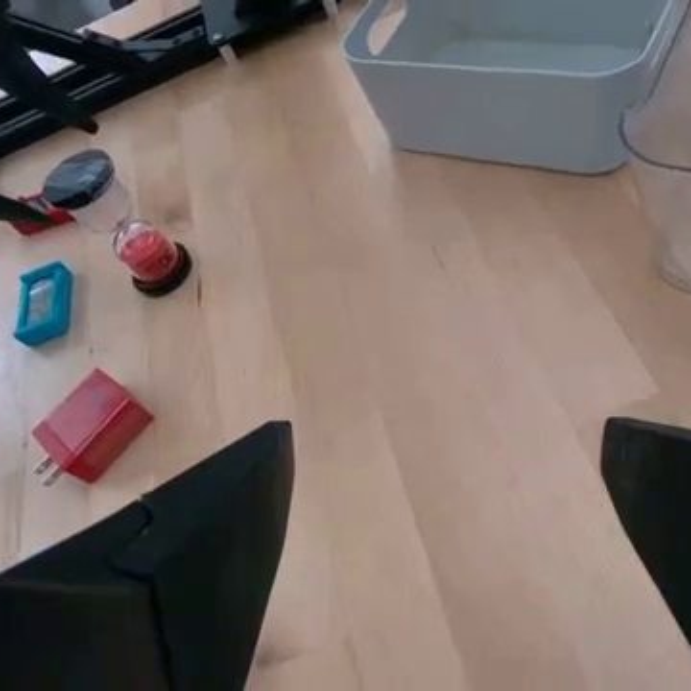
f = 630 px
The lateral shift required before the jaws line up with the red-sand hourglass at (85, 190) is 7.8 inches to the left.
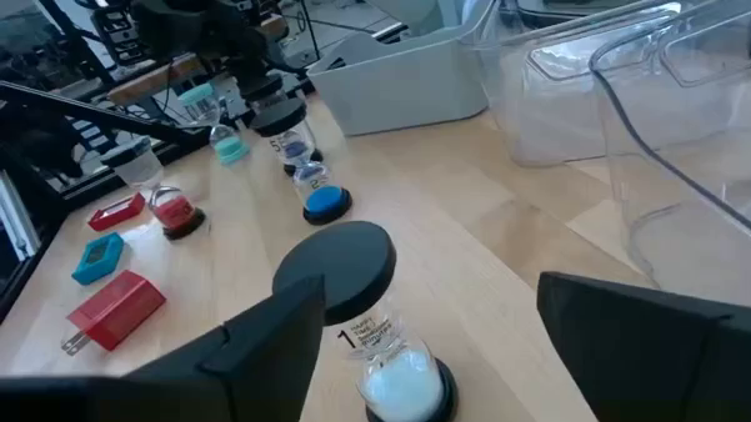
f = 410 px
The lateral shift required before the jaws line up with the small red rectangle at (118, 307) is 9.1 inches to the left.
